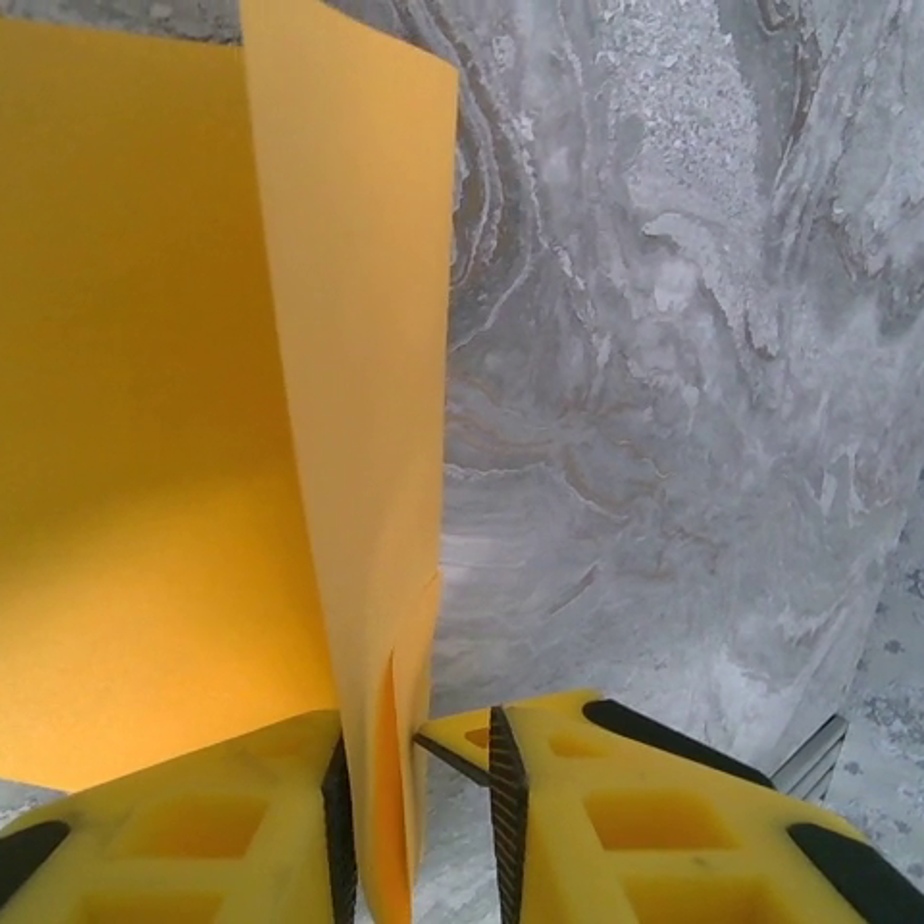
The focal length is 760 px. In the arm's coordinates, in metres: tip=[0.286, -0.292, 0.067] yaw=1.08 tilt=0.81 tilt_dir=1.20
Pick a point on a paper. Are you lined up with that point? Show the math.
Paper: at (172, 520)
Spot straight below the gripper: (203, 597)
Offset right in the picture ≈ -0.004 m
Offset up in the picture ≈ 0.016 m
Picture right, in the arm's axes = (cos(yaw), sin(yaw)) = (cos(1.08), sin(1.08)) = (0.471, 0.882)
Picture up, in the arm's axes = (-sin(yaw), cos(yaw)) = (-0.882, 0.471)
Move = offset right * picture right + offset up * picture up = -0.004 * (0.471, 0.882) + 0.016 * (-0.882, 0.471) = (-0.016, 0.004) m
Goal = tip + move = (0.286, -0.292) + (-0.016, 0.004) = (0.270, -0.288) m
Length of the move = sqrt((-0.016)^2 + 0.004^2) = 0.016 m
Lined up (within 0.02 m)? 0.016 < 0.02, so yes
